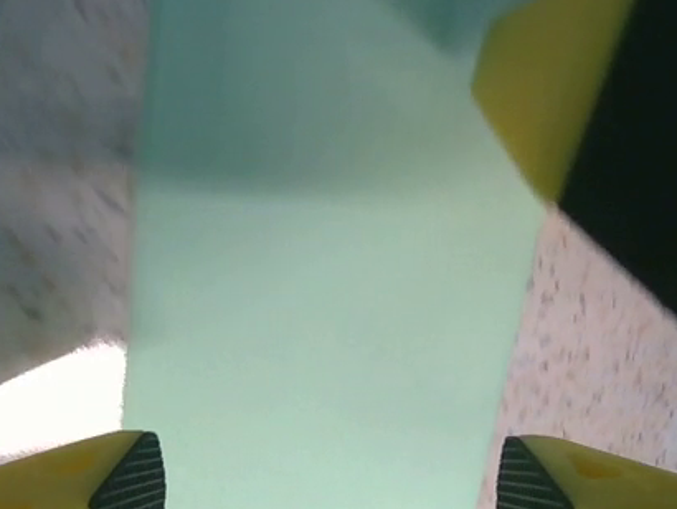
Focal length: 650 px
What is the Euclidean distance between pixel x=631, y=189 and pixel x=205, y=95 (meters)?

It comes to 0.065 meters.

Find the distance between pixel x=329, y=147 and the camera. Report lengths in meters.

About 0.118 meters.

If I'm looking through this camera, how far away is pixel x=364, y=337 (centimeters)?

The camera is 13.9 centimeters from pixel x=364, y=337.

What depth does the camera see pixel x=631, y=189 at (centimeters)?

Maybe 8.3 centimeters.

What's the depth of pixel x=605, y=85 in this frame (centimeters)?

The depth is 8.4 centimeters.

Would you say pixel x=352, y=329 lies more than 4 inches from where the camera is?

yes

